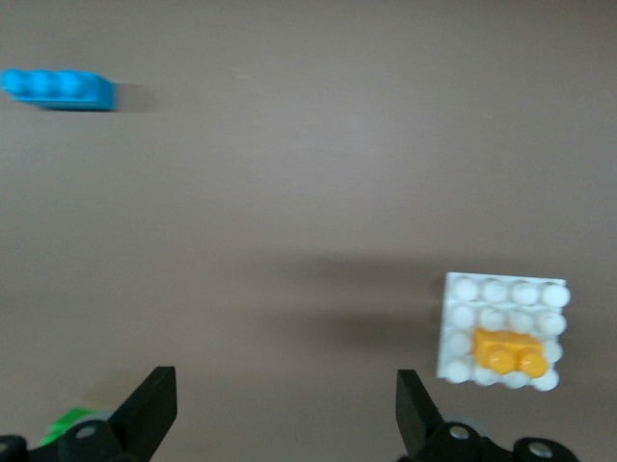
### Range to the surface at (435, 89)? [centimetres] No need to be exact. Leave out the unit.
40

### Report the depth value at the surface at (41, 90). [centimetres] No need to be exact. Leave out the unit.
39

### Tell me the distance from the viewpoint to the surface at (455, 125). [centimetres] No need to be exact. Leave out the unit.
40

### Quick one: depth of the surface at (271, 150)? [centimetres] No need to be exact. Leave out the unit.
43

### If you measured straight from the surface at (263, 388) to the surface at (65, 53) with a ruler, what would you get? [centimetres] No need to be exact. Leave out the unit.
47

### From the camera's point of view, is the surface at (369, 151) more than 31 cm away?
yes

